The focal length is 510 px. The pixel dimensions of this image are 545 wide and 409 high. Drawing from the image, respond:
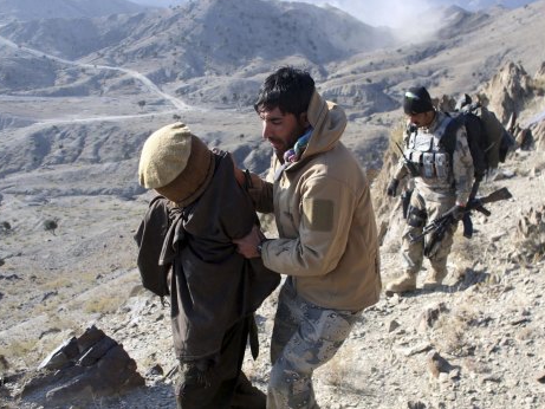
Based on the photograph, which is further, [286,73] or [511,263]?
[511,263]

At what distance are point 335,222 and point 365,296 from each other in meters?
0.55

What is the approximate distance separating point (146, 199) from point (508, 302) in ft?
140

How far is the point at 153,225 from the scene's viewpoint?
2.35 metres

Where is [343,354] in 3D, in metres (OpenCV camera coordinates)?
(0.61, 1.30, 4.44)

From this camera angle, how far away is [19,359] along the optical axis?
7.75 meters

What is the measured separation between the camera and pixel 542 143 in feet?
29.3

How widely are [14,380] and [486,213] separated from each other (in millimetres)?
4691

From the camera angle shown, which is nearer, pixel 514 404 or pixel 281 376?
pixel 281 376

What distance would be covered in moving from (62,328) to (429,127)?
8.37 metres

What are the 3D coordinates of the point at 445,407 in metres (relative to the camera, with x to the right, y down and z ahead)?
(1.17, 1.37, 3.48)

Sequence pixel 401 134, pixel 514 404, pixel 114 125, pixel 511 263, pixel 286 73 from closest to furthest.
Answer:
pixel 286 73, pixel 514 404, pixel 511 263, pixel 401 134, pixel 114 125

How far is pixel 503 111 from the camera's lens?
40.3 feet

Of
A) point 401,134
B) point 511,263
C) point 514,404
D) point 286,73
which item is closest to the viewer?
point 286,73

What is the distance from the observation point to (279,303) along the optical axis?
2722 millimetres

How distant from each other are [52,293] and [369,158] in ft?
91.5

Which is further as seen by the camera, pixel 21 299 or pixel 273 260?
pixel 21 299

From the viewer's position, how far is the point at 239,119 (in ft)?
213

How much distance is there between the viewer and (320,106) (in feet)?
7.35

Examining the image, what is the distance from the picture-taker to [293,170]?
7.43 feet

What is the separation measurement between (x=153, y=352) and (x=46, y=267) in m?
21.8

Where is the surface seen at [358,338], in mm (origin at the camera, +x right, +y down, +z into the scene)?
(791, 1232, 4709)

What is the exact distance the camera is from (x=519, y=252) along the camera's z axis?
5.25 m
